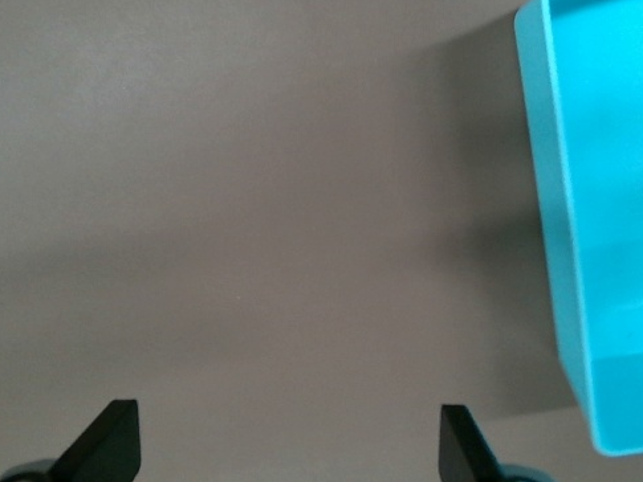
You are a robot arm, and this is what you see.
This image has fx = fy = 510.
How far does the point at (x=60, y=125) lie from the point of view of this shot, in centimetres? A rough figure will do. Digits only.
41
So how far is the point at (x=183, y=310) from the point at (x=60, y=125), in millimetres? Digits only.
184
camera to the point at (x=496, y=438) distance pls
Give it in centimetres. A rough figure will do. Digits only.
47
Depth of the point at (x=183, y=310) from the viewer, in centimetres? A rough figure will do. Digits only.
46
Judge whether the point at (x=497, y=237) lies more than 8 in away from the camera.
yes
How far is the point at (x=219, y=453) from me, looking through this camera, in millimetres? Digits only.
504
